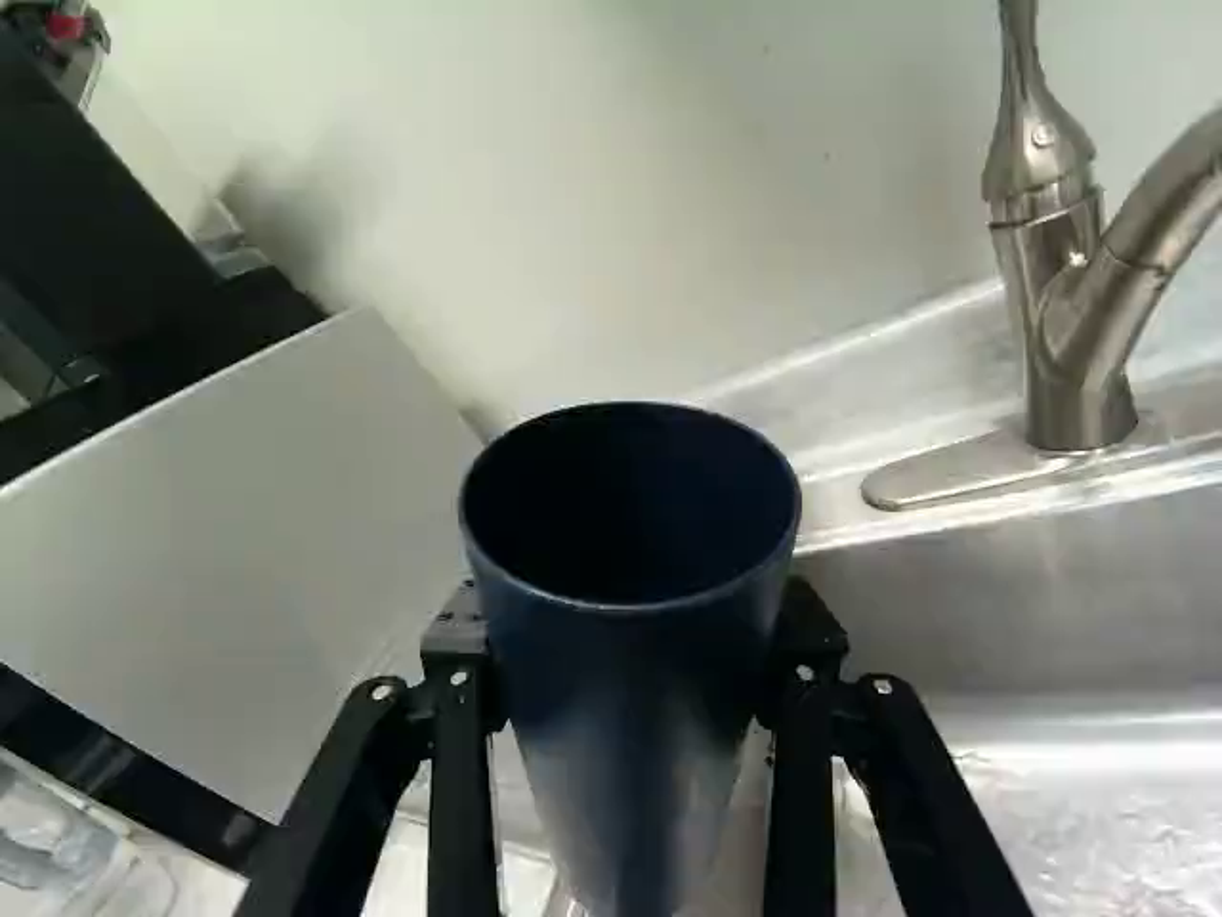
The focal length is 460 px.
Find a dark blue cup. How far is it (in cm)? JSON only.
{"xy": [631, 526], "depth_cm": 16.9}
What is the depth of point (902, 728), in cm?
10.7
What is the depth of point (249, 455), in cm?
32.1
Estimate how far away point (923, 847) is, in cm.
8.9
